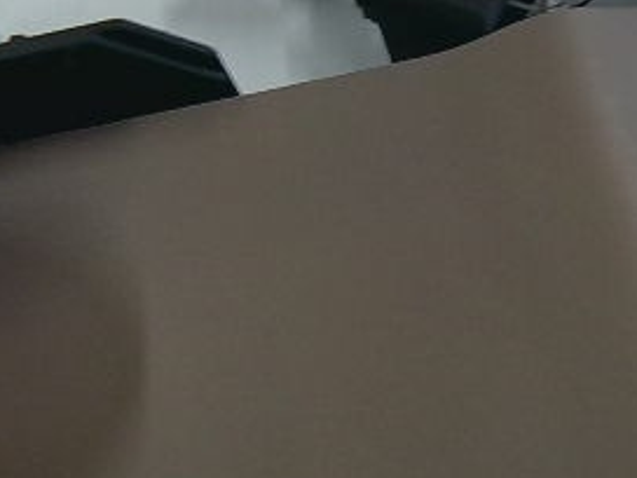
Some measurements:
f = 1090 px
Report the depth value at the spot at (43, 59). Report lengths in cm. 50.1 cm
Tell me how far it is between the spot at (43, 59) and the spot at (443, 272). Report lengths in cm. 20.5 cm
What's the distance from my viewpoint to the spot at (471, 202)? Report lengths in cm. 45.5 cm
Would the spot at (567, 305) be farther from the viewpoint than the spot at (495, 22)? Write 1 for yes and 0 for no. 0
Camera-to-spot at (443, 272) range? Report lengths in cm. 44.2 cm
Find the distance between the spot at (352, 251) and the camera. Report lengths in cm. 45.9 cm
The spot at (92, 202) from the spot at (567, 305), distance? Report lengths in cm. 22.2 cm
